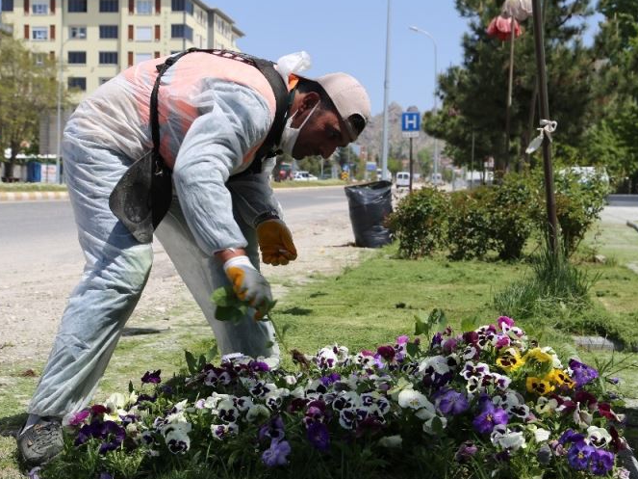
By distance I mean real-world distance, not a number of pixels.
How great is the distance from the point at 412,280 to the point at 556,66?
17720 mm

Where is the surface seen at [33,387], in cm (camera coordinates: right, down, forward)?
(-141, 73, 457)

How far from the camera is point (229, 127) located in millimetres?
3104

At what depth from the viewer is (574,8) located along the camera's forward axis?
1029 inches

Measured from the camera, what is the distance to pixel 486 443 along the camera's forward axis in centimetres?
310

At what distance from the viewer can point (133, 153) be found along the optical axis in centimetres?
355

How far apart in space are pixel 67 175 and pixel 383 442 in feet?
5.17

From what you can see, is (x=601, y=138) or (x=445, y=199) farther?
(x=601, y=138)

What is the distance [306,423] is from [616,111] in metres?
26.2

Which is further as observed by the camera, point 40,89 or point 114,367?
point 40,89

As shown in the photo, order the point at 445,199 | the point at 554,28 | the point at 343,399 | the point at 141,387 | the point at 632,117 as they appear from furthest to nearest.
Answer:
the point at 632,117 > the point at 554,28 > the point at 445,199 > the point at 141,387 > the point at 343,399

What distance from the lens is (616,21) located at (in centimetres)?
2641

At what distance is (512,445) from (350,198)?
38.9 ft

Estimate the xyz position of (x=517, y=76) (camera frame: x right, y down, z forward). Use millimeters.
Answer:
(5387, -4420, 25277)

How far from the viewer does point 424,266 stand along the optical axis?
435 inches

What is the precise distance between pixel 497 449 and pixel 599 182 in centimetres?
1002

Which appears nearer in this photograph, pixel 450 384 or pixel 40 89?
pixel 450 384

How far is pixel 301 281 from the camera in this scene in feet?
32.1

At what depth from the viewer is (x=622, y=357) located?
18.5 ft

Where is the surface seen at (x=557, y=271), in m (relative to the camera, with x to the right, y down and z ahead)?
(1.83, 0.24, 7.16)

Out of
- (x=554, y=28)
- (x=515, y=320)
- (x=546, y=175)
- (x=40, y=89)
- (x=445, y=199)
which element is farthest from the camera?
(x=40, y=89)

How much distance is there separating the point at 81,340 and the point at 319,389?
878 millimetres

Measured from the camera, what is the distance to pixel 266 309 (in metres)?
2.91
